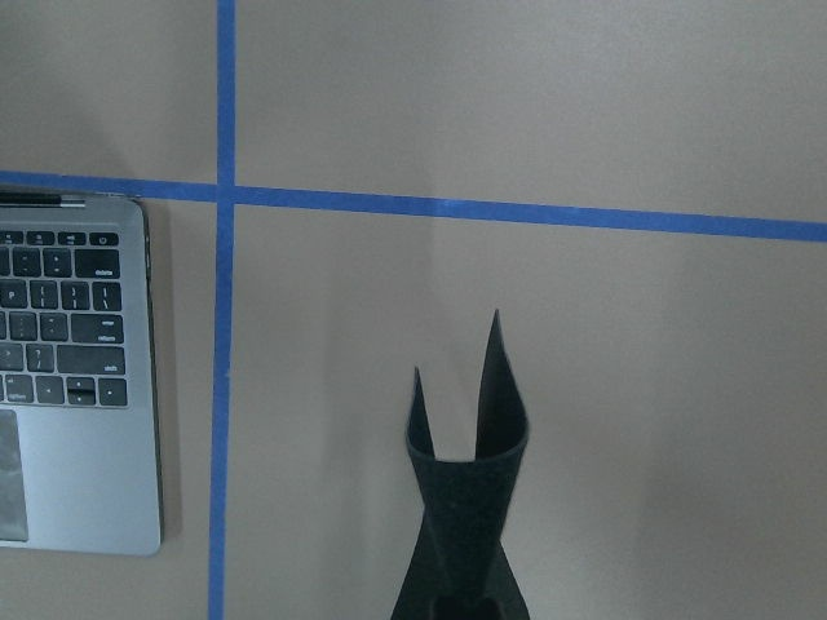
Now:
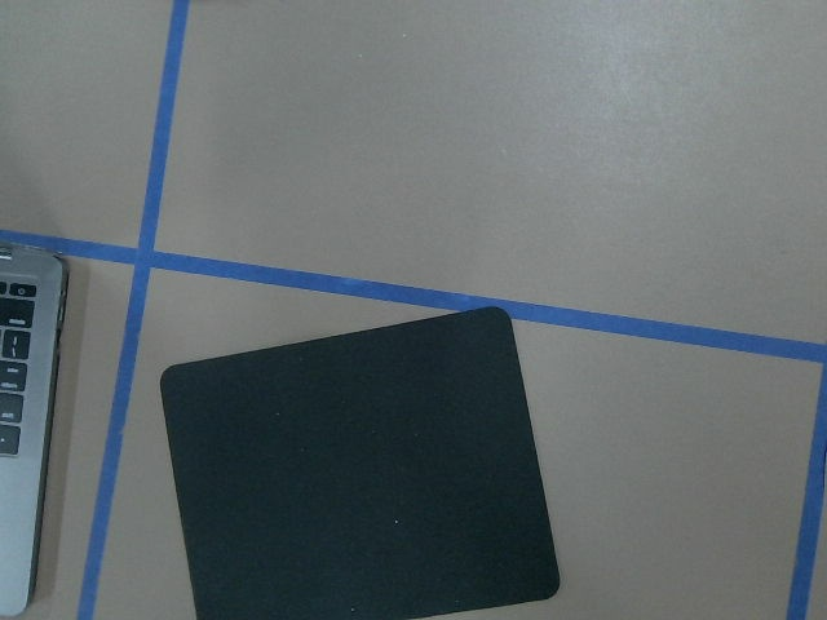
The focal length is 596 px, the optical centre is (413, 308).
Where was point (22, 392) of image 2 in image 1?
[121, 343]
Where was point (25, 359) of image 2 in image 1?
[118, 311]
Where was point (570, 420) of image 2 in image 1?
[686, 327]
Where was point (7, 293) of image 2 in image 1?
[87, 244]
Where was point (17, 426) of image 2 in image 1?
[122, 378]
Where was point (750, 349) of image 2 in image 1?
out of view
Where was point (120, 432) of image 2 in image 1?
[226, 374]
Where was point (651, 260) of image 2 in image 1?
[772, 154]
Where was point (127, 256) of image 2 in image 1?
[207, 194]
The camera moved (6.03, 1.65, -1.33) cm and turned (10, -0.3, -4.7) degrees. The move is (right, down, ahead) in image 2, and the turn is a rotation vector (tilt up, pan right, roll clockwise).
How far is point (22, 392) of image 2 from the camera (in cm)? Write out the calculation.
In image 1: (121, 343)
Lens distortion: small
Without the rotation = (121, 343) rotated by (-10, 0.3, 4.7) degrees = (112, 424)
Shift in x = 112 - 22 = 90 px
Pixels from centre = 112 - 413 = -301 px
Depth = (focal length · move right - pixels from centre · move ahead) / shift = (596 · 6.03 - (-301) · (-1.33)) / 90 = (3593.88 - 400.33) / 90 = 3193.55 / 90 = 35.5 cm
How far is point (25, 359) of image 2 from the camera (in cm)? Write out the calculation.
In image 1: (118, 311)
Lens distortion: small
Without the rotation = (118, 311) rotated by (-10, 0.3, 4.7) degrees = (115, 391)
Shift in x = 115 - 25 = 90 px
Pixels from centre = 115 - 413 = -298 px
Depth = (focal length · move right - pixels from centre · move ahead) / shift = (596 · 6.03 - (-298) · (-1.33)) / 90 = (3593.88 - 396.34) / 90 = 3197.54 / 90 = 35.5 cm
